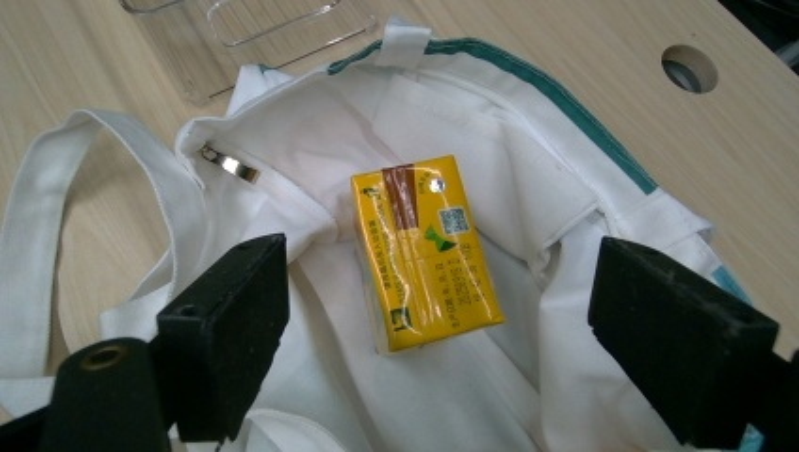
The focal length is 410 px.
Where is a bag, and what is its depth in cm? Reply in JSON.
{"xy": [517, 387], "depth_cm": 23.2}
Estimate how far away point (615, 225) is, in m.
0.211
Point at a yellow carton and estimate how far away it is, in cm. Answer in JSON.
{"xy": [430, 298], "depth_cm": 13.6}
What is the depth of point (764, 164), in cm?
31.3
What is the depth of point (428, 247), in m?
0.141
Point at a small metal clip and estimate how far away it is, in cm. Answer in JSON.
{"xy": [230, 164], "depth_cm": 23.1}
